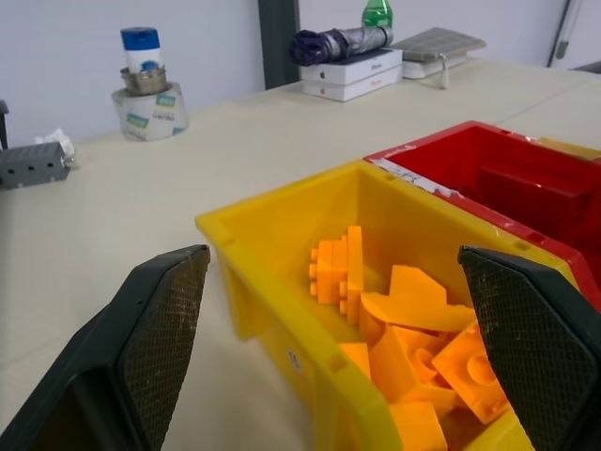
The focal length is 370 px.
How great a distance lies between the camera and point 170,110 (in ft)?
1.666

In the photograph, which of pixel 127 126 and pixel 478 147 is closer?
pixel 478 147

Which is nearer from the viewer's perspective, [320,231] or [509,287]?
[509,287]

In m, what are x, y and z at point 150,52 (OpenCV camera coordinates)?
(-0.195, -0.230, 0.479)

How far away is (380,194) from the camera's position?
0.764ft

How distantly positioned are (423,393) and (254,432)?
3.22 inches

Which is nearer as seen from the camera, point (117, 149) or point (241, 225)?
point (241, 225)

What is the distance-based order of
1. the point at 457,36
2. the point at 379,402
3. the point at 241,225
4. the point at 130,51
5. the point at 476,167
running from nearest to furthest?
1. the point at 379,402
2. the point at 241,225
3. the point at 476,167
4. the point at 130,51
5. the point at 457,36

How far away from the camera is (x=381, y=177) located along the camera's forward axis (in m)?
0.231

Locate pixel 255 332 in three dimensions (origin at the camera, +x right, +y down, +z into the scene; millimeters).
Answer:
(-26, 61, 220)

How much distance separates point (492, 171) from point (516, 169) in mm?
16

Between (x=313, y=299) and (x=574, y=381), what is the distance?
18.4 centimetres

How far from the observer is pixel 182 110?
529mm

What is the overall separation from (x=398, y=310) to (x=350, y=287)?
2.9cm

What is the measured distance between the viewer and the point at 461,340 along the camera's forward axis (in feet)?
0.516

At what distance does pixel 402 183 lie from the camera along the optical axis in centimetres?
22.3

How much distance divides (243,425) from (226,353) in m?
0.044

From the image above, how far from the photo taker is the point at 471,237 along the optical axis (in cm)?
18.7

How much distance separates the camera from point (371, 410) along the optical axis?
10.6cm

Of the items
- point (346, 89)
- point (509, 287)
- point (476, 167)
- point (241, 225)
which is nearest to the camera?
point (509, 287)

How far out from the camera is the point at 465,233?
0.190 m

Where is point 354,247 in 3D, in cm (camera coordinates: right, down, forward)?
(3.5, 1.2, 23.9)

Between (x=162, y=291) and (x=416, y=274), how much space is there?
17.4cm
